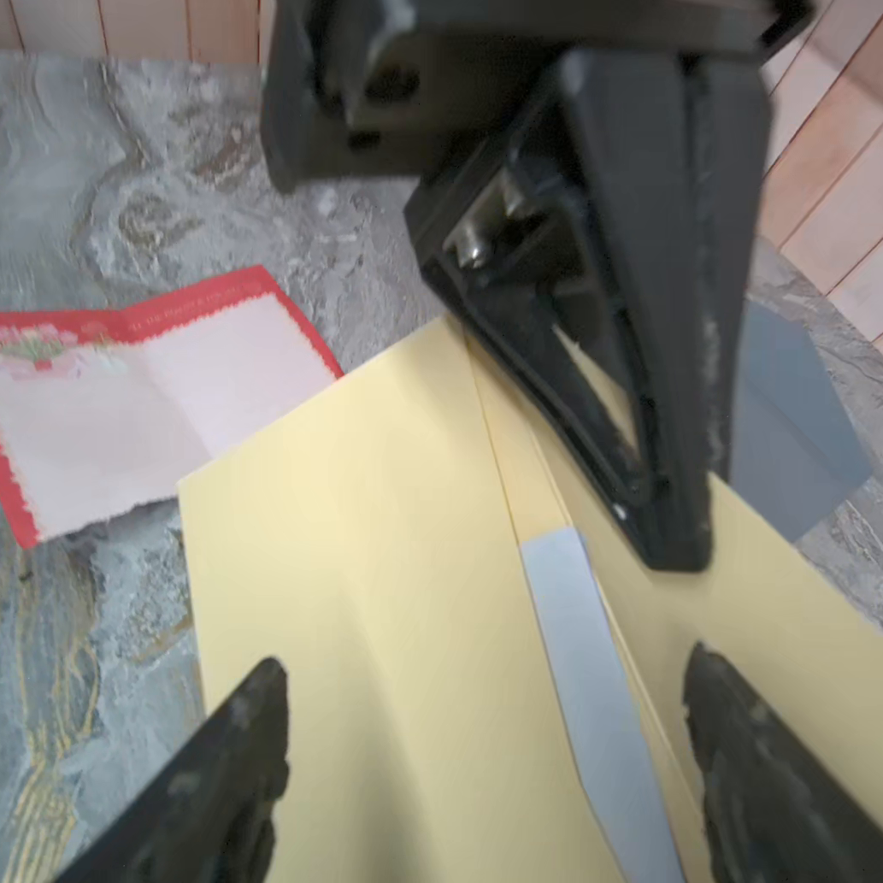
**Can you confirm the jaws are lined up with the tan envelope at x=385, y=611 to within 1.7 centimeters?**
Nope

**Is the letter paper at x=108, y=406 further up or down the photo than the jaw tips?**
Up

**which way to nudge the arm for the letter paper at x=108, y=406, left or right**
Left

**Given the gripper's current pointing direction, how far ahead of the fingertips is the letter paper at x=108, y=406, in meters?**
0.18 meters

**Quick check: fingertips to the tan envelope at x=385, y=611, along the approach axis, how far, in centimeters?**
3 centimeters

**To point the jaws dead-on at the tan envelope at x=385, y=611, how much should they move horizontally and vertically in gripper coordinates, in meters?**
Left 0.03 meters, then down 0.02 meters

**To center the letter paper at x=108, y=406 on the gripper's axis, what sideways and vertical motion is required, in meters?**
Left 0.19 meters, then down 0.05 meters

